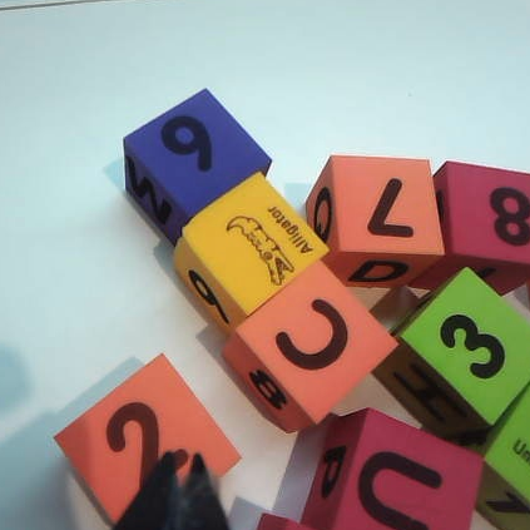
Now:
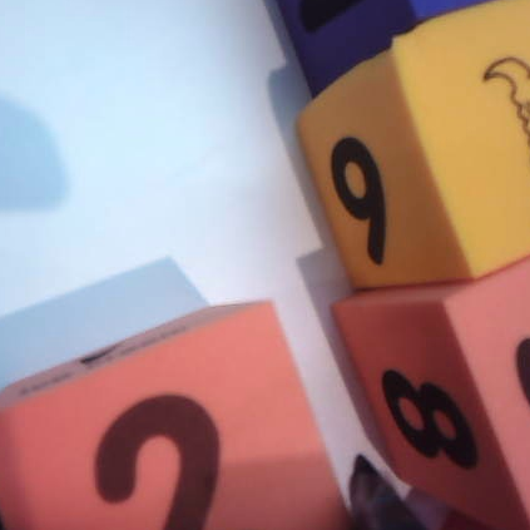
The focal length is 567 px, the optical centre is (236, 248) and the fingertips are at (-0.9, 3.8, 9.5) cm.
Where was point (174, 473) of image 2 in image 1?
[140, 434]
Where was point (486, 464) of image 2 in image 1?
[285, 395]
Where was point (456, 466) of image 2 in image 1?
[285, 405]
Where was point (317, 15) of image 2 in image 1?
[162, 218]
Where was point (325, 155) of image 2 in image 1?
[189, 280]
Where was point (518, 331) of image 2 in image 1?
[274, 331]
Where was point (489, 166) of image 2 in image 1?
[240, 265]
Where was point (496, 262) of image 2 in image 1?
[256, 305]
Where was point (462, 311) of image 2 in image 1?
[245, 331]
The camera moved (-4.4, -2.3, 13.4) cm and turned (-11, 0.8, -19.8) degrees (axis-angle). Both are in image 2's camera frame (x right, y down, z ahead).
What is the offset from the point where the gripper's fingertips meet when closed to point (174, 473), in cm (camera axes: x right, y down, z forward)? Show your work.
Match in image 1: (140, 434)
Lens distortion: small
With the camera's turn undone = (140, 434) rotated by (11, -0.8, 19.8) degrees = (98, 279)
Disparity in y = 279 - 473 = -194 px
Pixels from centre = 279 - 248 = 31 px
Depth = (focal length · move down - pixels from centre · move ahead) / disparity = (567 · (-2.3) - 31 · 13.4) / (-194) = (-1304.1 - 415.4) / (-194) = -1719.5 / (-194) = 8.9 cm
Right of the camera = (x - centre x) · depth / focal length = (174 - 236) · 8.9 / 567 = -1.0 cm
Down from the camera = (y - centre y) · depth / focal length = (473 - 248) · 8.9 / 567 = 3.5 cm
From the fingertips = (right, down, depth) - fingertips = (-1.0, 3.5, 8.9) - (-0.9, 3.8, 9.5) = (-0.1, -0.3, -0.6) cm
Is that point where the fingertips would close? yes
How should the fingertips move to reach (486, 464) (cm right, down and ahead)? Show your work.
Match in image 1: (285, 395)
Lens distortion: small
With the camera's turn undone = (285, 395) rotated by (11, -0.8, 19.8) degrees = (243, 291)
Disparity in x = 243 - 486 = -243 px
Pixels from centre = 243 - 236 = 7 px
Depth = (focal length · move right - pixels from centre · move ahead) / disparity = (567 · (-4.4) - 7 · 13.4) / (-243) = (-2494.8 - 93.8) / (-243) = -2588.6 / (-243) = 10.7 cm
Right of the camera = (x - centre x) · depth / focal length = (486 - 236) · 10.7 / 567 = 4.7 cm
Down from the camera = (y - centre y) · depth / focal length = (464 - 248) · 10.7 / 567 = 4.1 cm
From the fingertips = (right, down, depth) - fingertips = (4.7, 4.1, 10.7) - (-0.9, 3.8, 9.5) = (5.6, 0.3, 1.2) cm
Is that point where the fingertips would close? no
